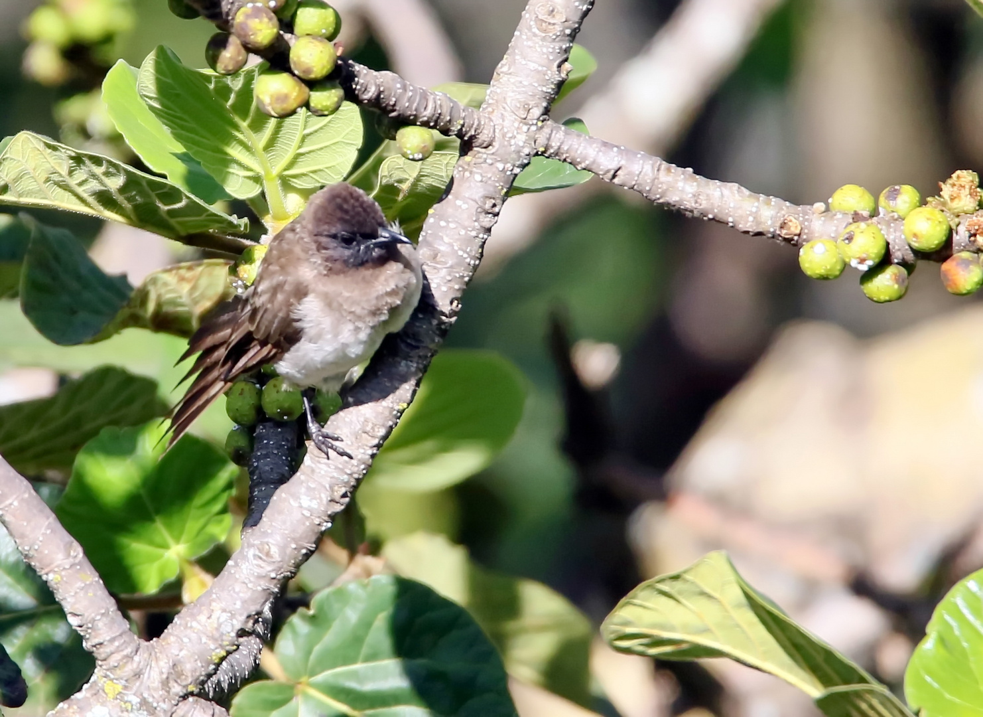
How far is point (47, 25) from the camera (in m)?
7.259
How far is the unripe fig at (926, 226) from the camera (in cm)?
695.0
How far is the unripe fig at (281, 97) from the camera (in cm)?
691.6
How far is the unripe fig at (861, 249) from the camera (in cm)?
695.5
